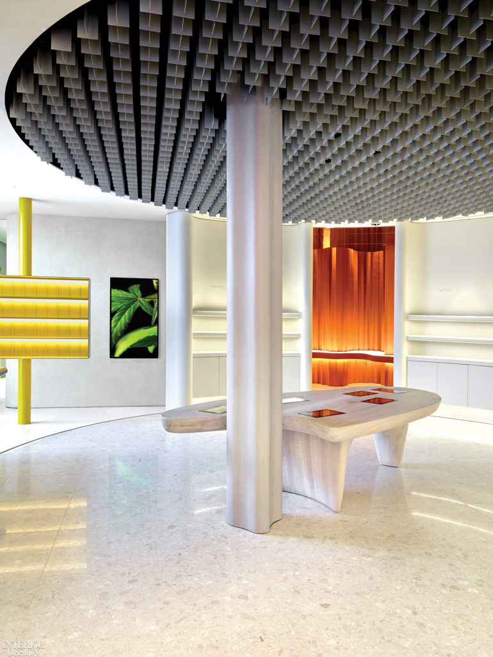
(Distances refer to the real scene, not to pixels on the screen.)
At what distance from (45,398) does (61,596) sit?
601cm

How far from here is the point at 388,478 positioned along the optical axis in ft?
14.4

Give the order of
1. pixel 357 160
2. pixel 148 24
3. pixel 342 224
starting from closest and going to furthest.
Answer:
pixel 148 24 < pixel 357 160 < pixel 342 224

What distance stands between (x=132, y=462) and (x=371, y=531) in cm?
258

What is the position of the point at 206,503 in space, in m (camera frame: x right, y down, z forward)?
(-0.31, 1.38, 3.76)

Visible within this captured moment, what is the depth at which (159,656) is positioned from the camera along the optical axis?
79.1 inches

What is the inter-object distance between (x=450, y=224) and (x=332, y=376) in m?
3.77

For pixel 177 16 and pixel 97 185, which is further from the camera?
pixel 97 185

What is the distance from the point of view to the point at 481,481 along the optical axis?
4340 millimetres

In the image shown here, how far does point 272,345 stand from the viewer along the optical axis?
3.39 metres

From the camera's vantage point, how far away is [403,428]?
473 centimetres

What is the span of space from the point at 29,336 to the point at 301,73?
4.88 m

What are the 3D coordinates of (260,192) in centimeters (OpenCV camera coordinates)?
(9, -92, 323)

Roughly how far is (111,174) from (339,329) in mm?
6118

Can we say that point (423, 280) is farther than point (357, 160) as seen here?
Yes

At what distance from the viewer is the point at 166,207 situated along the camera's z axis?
20.5ft

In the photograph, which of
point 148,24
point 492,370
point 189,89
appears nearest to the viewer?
point 148,24

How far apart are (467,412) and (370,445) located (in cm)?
301

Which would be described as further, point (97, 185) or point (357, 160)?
point (97, 185)

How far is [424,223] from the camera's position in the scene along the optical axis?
26.6 feet

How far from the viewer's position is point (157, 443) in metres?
5.68

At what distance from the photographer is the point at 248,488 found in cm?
326

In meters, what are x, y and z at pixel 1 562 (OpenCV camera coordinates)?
(-1.46, 1.39, 2.85)
